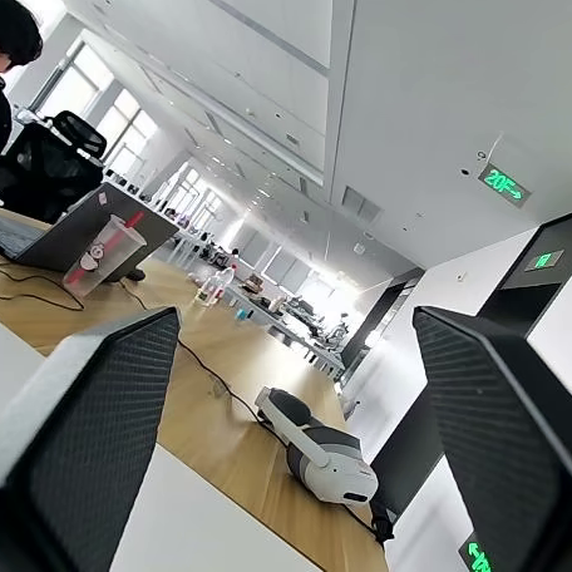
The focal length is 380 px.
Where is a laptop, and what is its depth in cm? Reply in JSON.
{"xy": [55, 248], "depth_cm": 76.0}
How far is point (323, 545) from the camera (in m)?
0.529
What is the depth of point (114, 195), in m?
0.750
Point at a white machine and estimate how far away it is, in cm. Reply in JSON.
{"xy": [325, 459], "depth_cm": 62.0}
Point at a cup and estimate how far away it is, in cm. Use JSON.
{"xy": [117, 242], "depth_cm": 78.6}
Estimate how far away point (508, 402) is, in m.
0.064
